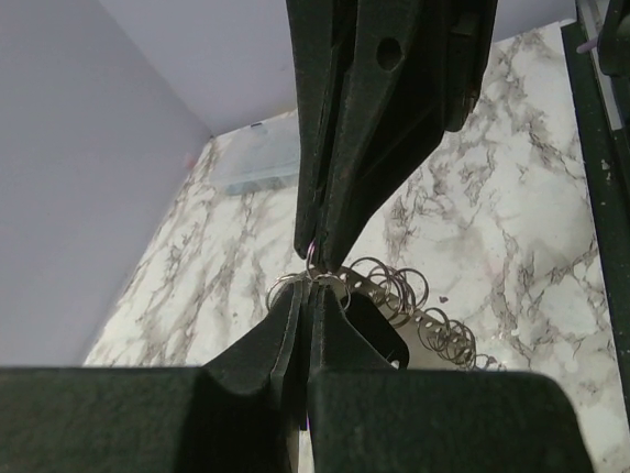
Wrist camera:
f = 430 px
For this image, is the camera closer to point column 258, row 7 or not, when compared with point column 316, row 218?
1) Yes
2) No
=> 2)
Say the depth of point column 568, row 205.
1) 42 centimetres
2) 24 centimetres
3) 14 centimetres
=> 1)
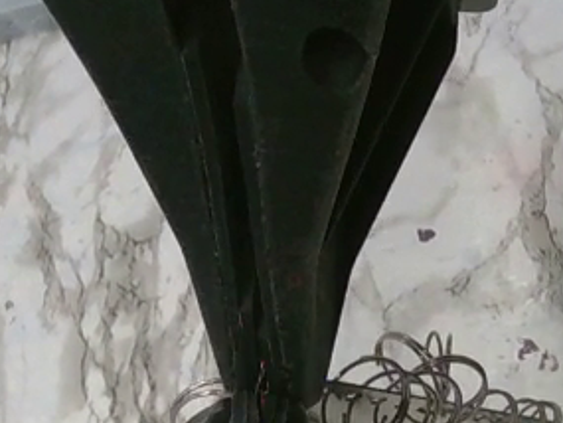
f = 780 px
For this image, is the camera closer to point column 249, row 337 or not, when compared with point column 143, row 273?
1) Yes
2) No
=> 1)
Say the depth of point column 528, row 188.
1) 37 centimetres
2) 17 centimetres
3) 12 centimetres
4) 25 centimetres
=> 1)
